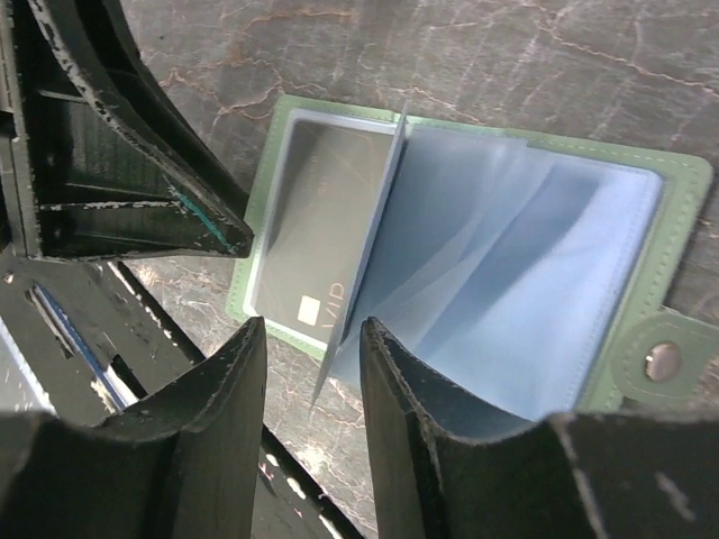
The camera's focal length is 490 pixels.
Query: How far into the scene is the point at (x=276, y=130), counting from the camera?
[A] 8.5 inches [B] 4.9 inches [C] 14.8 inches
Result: A
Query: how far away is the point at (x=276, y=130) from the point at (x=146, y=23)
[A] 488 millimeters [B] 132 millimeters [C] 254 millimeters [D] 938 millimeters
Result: B
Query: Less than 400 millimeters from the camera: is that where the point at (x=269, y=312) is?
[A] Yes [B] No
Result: A
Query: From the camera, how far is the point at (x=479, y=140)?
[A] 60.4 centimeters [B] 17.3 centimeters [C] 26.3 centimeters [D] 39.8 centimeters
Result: B
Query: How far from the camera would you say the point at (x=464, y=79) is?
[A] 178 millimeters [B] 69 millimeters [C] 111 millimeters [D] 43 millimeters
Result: A
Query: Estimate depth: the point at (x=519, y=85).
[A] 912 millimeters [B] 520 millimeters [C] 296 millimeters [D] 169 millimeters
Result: D
